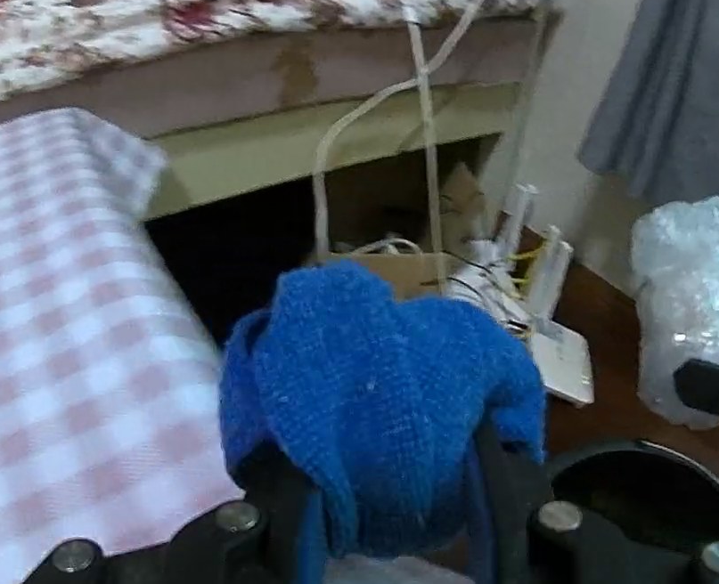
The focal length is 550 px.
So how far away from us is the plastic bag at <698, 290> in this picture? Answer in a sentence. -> The plastic bag at <698, 290> sits 17.5 cm from the camera.
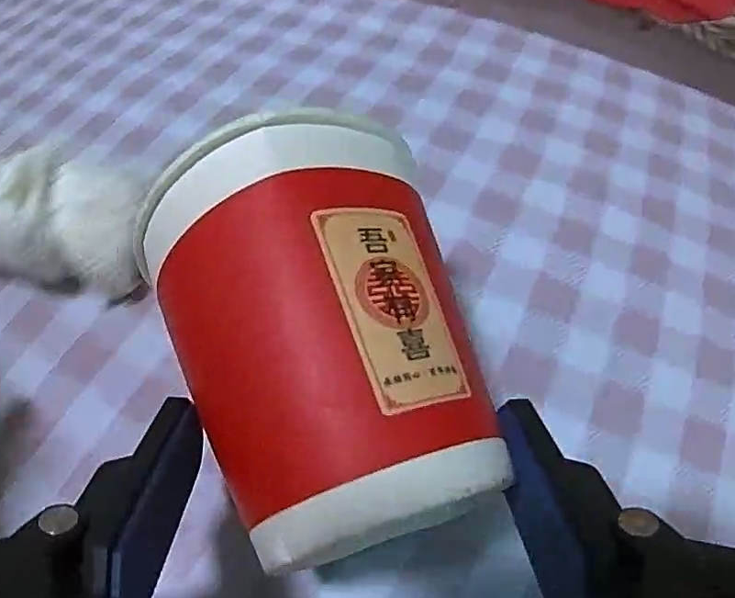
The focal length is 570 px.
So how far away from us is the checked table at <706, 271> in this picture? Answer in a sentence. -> The checked table at <706, 271> sits 17.6 cm from the camera.
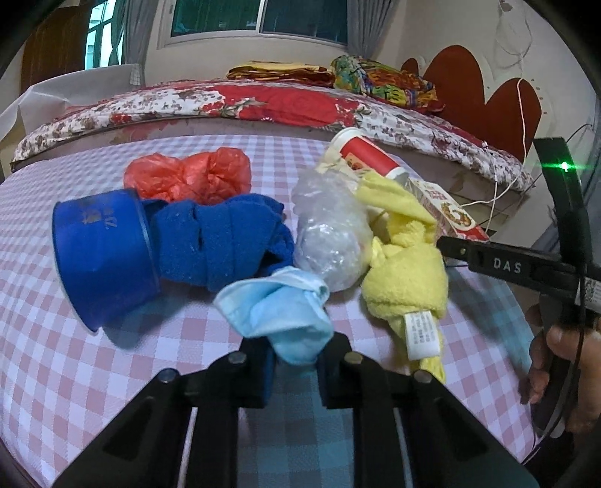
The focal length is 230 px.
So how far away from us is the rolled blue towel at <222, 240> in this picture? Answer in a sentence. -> The rolled blue towel at <222, 240> sits 11.3 cm from the camera.
